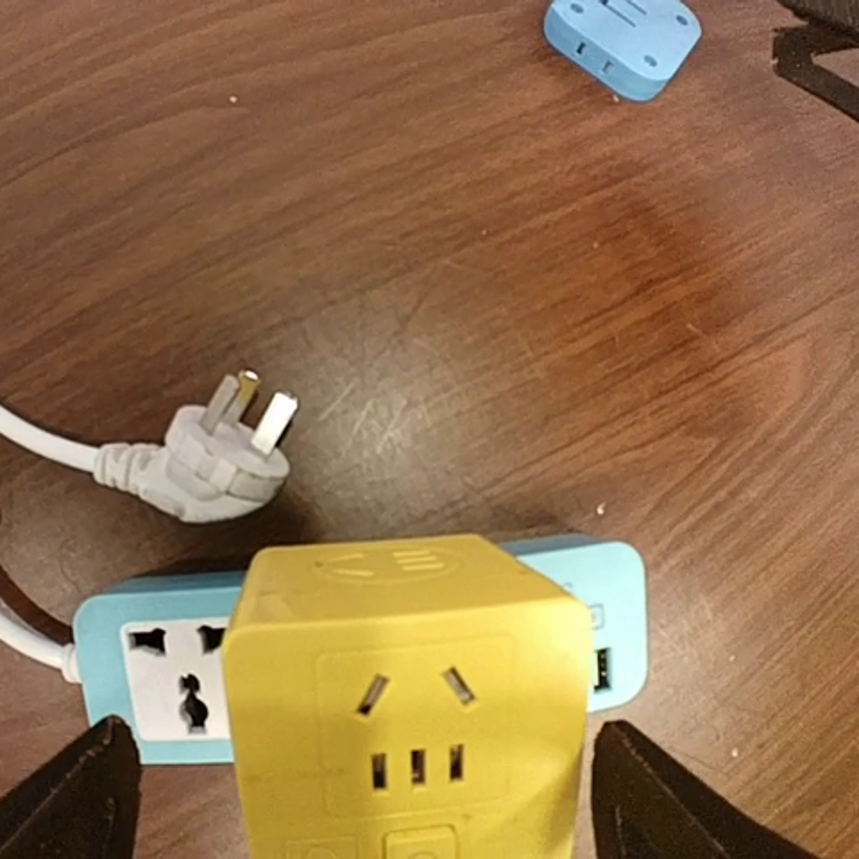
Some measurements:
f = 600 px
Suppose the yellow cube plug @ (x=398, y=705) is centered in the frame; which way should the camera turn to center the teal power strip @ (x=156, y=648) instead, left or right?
left

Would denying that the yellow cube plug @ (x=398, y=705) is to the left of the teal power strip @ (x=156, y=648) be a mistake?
no

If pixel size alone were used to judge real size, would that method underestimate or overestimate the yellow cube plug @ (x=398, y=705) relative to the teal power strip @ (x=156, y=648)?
overestimate

